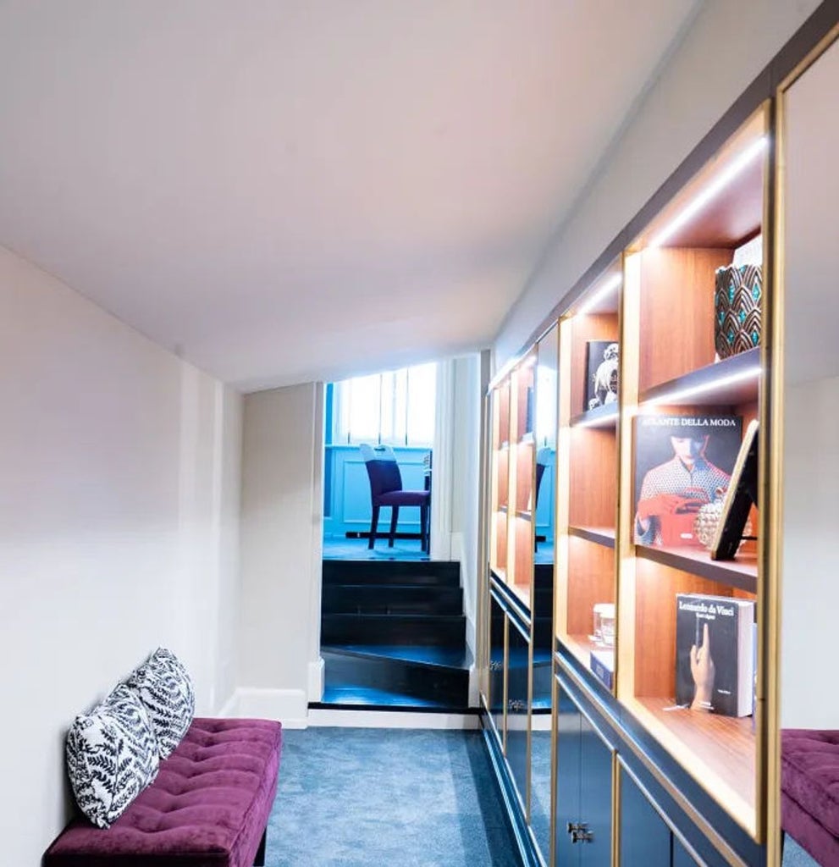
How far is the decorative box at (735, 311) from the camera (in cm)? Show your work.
Endpoints: (738, 264), (738, 354)
Physical span ≈ 15.4 cm
Span in the image = 354 − 264 = 90 px
Focal length ≈ 880 px
Depth = focal length × physical span ÷ span in the image = 880 × 15.4 ÷ 90 = 150.6 cm
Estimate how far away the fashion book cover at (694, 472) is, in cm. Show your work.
Endpoints: (687, 414), (687, 548)
Physical span ≈ 27.0 cm
Span in the image = 548 − 414 = 134 px
Depth = focal length × physical span ÷ span in the image = 880 × 27.0 ÷ 134 = 177.3 cm
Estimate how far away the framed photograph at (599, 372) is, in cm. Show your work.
Endpoints: (602, 341), (600, 407)
Physical span ≈ 18.3 cm
Span in the image = √((602 − 600)² + (407 − 341)²) = 66 px
Depth = focal length × physical span ÷ span in the image = 880 × 18.3 ÷ 66 = 244.0 cm
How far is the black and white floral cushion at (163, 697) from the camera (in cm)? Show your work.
Endpoints: (158, 648), (165, 759)
Physical span ≈ 40.1 cm
Span in the image = √((165 − 158)² + (759 − 648)²) = 111 px
Depth = focal length × physical span ÷ span in the image = 880 × 40.1 ÷ 111 = 317.9 cm
